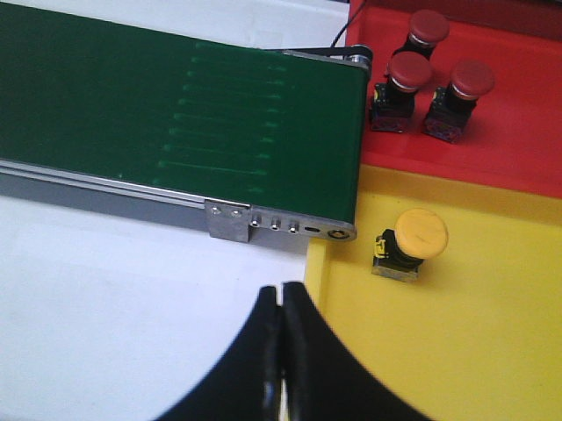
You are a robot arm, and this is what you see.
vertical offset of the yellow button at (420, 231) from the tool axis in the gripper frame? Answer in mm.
down by 58 millimetres
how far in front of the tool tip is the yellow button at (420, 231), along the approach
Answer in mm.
roughly 183 millimetres
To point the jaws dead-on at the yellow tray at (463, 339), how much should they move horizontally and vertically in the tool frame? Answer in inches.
right by 5.7 inches, down by 6.2 inches
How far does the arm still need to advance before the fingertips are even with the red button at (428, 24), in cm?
roughly 33.8 centimetres
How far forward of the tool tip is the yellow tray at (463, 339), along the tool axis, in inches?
roughly 7.5 inches
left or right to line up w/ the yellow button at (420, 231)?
right
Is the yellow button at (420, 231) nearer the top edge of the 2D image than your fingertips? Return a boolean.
true
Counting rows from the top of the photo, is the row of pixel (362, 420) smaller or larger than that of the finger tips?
larger
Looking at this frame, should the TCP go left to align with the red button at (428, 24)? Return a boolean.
false
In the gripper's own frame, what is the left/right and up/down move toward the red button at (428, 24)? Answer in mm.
right by 133 millimetres, up by 82 millimetres
